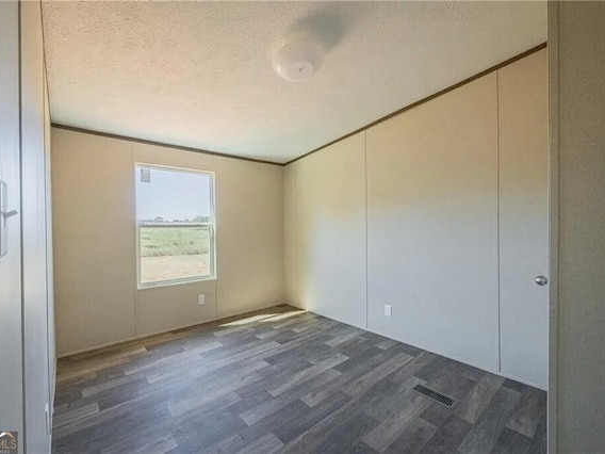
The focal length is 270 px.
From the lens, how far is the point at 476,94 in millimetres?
2443

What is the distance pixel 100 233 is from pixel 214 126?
173 cm

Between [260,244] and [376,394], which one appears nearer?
[376,394]

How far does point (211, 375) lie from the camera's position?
233 cm

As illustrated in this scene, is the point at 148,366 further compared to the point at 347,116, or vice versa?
the point at 347,116

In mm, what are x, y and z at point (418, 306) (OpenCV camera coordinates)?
(1187, 819, 2861)

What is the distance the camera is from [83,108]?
7.82 feet

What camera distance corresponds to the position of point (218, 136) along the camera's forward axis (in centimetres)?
324

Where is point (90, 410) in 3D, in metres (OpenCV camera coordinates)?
(-1.51, 1.30, 1.85)

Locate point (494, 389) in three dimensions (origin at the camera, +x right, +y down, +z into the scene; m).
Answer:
(1.47, 1.25, 2.16)

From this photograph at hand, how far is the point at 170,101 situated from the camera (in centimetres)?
236

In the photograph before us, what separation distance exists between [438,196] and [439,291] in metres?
0.92

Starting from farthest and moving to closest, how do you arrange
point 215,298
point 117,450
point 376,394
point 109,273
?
point 215,298 → point 109,273 → point 376,394 → point 117,450

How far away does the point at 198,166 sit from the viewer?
3645mm

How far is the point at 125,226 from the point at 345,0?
303 cm

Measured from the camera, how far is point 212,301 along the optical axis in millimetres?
3737

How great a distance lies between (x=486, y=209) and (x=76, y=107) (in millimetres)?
3749

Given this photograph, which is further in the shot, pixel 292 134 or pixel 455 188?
pixel 292 134

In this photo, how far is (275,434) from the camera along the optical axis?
1.69m

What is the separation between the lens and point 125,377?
2.28 m

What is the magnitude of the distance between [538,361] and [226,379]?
246 centimetres

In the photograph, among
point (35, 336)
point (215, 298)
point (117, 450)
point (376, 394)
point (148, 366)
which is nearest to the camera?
point (35, 336)

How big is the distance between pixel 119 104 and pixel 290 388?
9.36 ft
